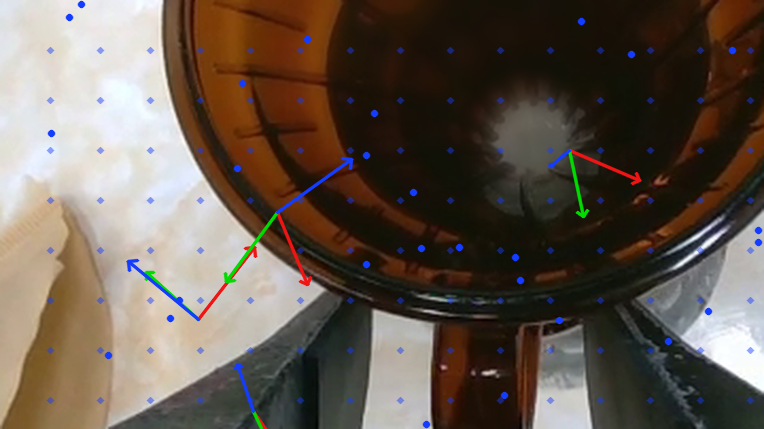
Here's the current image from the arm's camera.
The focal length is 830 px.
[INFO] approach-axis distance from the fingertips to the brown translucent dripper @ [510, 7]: 63 millimetres
